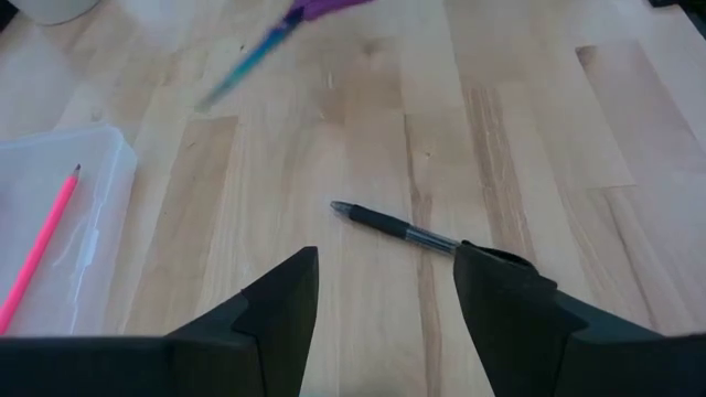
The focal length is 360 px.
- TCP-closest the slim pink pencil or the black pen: The black pen.
